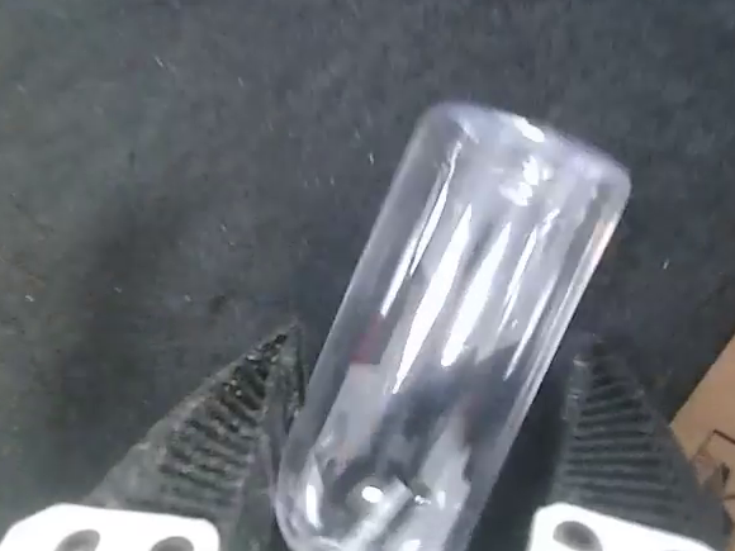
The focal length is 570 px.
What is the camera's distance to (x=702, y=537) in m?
0.076

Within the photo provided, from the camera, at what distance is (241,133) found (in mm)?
140

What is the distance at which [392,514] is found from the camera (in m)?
0.112

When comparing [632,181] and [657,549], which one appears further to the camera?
[632,181]

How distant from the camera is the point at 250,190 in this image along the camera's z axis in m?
0.141

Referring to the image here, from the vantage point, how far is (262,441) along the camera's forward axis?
10.1 centimetres

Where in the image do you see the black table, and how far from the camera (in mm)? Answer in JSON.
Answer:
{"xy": [142, 160], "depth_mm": 142}

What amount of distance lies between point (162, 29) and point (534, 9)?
8.9 centimetres

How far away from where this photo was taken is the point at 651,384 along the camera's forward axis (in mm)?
139

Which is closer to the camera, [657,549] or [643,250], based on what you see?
[657,549]

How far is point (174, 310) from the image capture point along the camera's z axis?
0.144m

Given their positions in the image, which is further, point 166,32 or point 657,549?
point 166,32

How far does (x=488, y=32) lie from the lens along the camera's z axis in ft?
0.444

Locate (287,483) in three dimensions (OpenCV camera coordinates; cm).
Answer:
(-1.6, 4.1, 11.5)

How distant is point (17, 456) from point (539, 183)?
144mm

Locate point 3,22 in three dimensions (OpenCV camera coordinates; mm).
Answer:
(-91, -63, 141)

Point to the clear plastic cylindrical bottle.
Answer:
[472,285]

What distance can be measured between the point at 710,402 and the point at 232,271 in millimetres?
113

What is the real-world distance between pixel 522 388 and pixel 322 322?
2.00 inches
